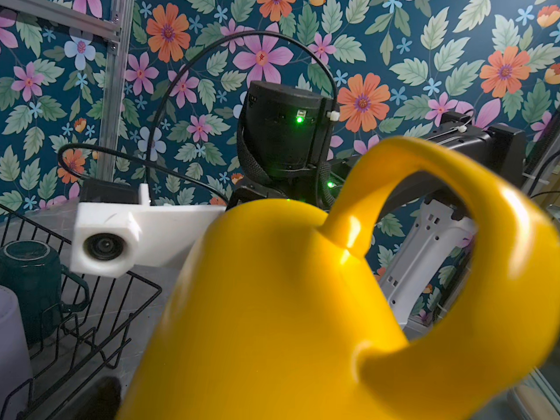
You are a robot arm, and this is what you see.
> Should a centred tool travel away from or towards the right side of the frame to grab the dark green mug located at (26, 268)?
Away from.
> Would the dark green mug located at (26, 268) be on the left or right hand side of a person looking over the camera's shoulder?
Left.
